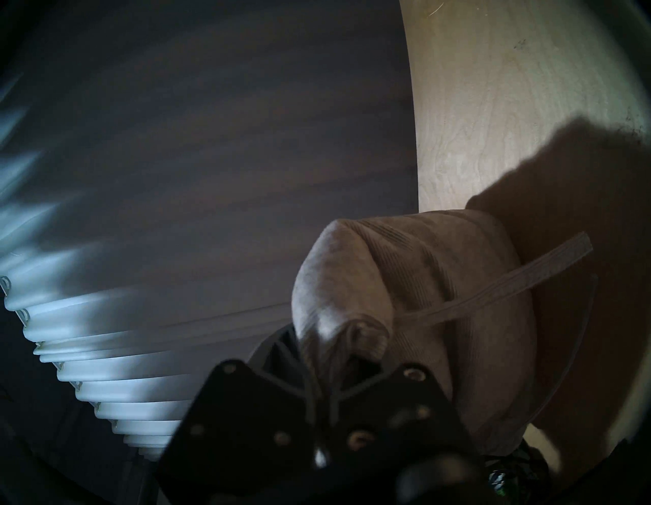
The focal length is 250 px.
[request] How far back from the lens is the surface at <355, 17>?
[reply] approximately 62.9 centimeters
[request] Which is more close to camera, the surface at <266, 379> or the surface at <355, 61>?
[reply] the surface at <266, 379>
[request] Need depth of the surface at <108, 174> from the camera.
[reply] approximately 75.4 centimeters
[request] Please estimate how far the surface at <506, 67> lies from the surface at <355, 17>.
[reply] approximately 73.1 centimeters
